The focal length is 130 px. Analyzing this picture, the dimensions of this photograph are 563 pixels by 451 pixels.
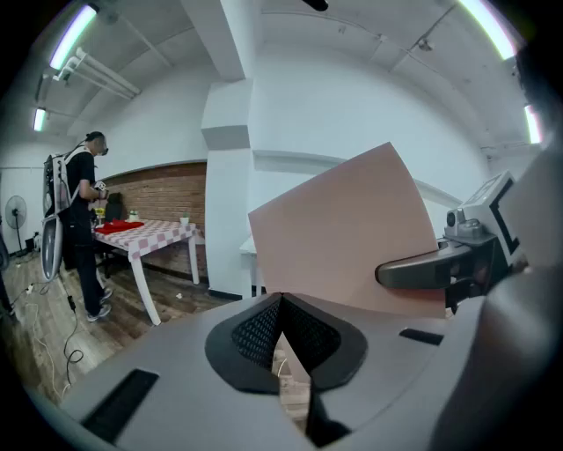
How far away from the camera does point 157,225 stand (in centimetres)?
105.2

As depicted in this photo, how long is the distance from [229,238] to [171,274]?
118.7 centimetres

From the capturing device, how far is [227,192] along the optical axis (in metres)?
1.102

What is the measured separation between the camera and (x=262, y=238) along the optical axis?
0.670 feet

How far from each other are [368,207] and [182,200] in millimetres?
1728

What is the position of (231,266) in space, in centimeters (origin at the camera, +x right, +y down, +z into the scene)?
(-47.6, 39.1, 120.7)

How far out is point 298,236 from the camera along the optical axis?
0.170 metres

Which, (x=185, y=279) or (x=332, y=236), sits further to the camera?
(x=185, y=279)

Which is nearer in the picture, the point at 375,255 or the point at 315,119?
the point at 375,255

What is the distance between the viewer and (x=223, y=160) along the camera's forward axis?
105.9 centimetres

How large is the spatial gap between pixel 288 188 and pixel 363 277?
1.222m

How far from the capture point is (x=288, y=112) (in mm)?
1009

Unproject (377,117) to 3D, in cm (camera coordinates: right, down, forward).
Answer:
(102.2, -114.8, 98.4)

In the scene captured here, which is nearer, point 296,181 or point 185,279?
point 296,181

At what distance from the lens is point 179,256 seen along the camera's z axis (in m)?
1.410

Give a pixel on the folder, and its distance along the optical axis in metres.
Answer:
(352, 233), 0.135 metres

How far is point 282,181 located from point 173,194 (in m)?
1.287

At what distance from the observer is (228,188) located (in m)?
1.097
